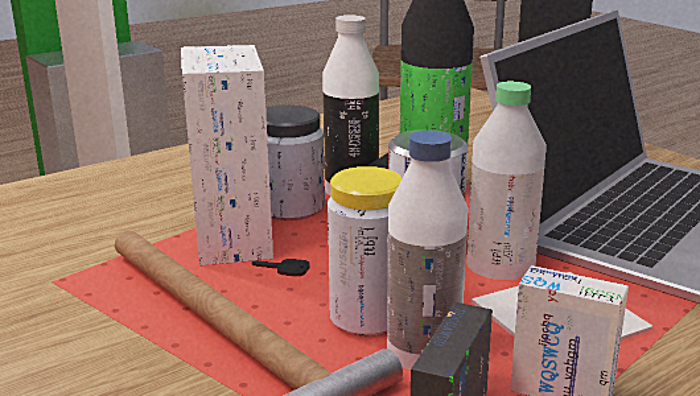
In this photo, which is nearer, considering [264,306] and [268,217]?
[264,306]

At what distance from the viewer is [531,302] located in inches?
23.32

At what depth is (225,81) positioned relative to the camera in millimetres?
755

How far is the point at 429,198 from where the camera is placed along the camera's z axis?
605 millimetres

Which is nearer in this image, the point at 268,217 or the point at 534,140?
the point at 534,140

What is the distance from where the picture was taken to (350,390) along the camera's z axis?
0.600 m

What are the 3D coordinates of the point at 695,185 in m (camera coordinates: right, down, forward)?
(0.393, -0.015, 0.961)

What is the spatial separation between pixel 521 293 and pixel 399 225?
98 mm

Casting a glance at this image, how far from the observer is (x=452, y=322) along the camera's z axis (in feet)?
1.913

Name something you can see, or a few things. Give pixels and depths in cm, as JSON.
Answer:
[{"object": "box", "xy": [227, 152], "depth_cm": 78.0}, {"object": "hammer", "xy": [268, 350], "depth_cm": 64.4}, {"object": "jar", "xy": [295, 161], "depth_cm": 87.9}, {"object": "bottle", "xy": [437, 40], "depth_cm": 87.9}]

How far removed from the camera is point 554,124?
0.881m

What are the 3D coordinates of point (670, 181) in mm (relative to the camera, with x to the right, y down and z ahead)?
(366, -19, 970)

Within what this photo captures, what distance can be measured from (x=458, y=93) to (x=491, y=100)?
0.323ft

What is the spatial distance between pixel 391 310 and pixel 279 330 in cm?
10.9

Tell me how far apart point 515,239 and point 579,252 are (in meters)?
0.080

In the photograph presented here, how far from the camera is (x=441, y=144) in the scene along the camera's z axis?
0.598 m

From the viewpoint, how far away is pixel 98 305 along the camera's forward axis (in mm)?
753
